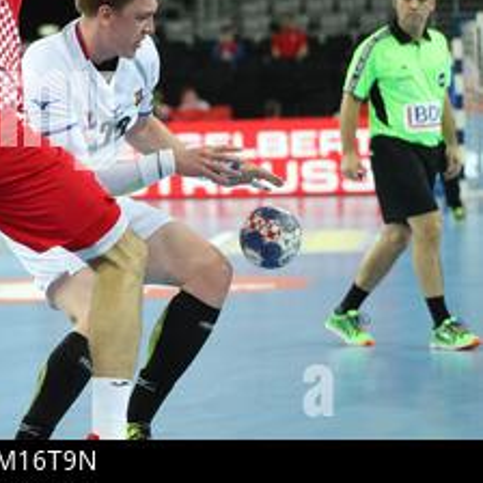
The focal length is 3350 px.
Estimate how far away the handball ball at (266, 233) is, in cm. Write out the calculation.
Edge pixels: (270, 204), (270, 269)
True size ≈ 28.9 cm
Size in pixels = 269 - 204 = 65 px
Distance from the camera = focal length × true size / size in pixels = 3350 × 28.9 / 65 = 1489.5 cm
